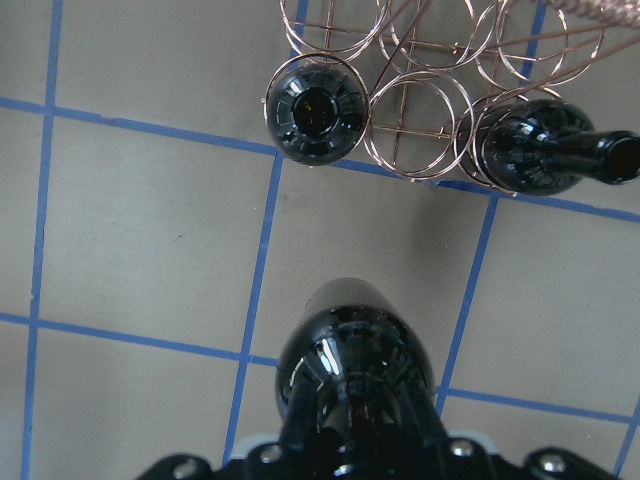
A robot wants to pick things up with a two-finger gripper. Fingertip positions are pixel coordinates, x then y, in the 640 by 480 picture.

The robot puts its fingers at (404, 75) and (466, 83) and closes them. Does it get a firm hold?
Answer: Yes

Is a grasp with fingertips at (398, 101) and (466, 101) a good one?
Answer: No

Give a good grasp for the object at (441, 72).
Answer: [[403, 73], [471, 72]]

